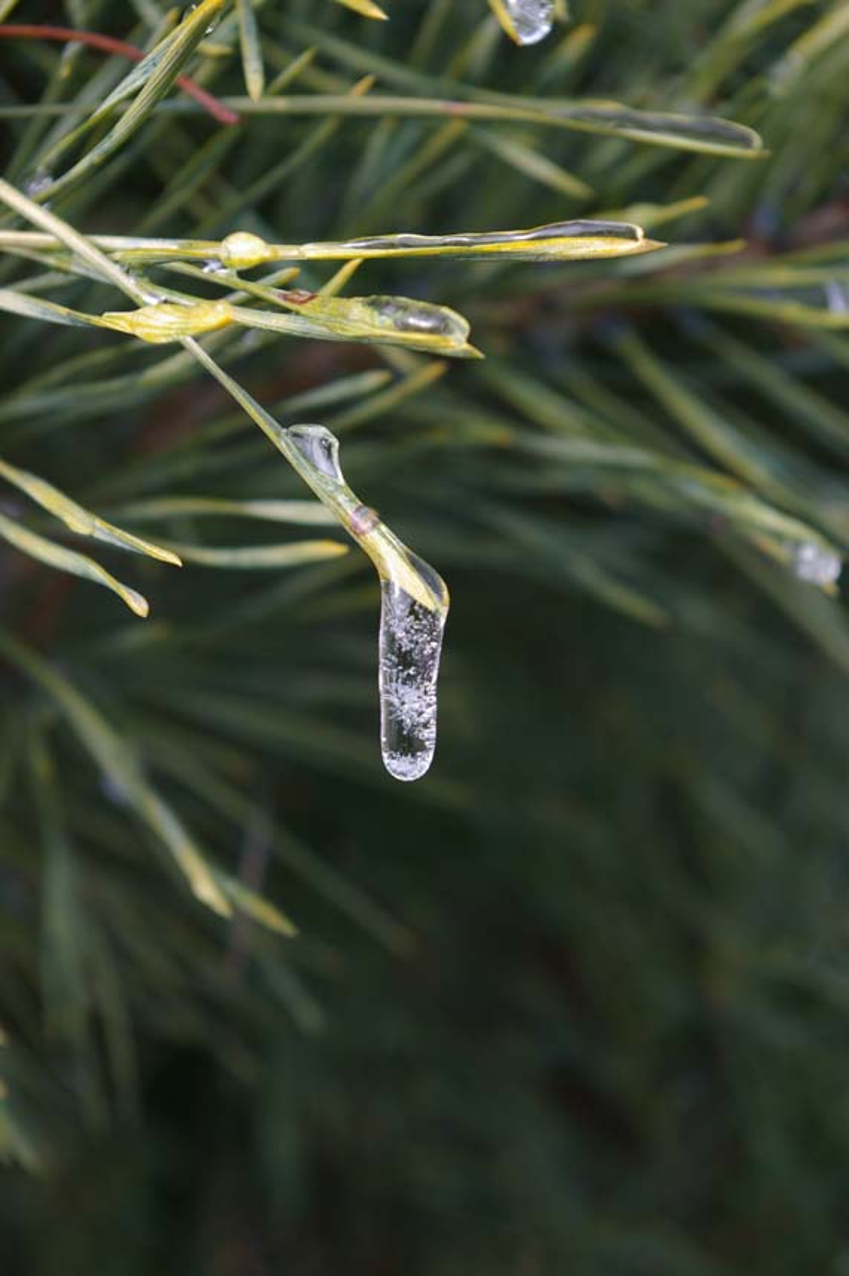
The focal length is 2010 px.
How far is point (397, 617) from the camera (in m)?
0.128
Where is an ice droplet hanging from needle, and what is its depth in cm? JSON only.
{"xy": [397, 610], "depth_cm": 12.8}
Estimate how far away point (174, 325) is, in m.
0.122
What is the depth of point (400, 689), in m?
0.134
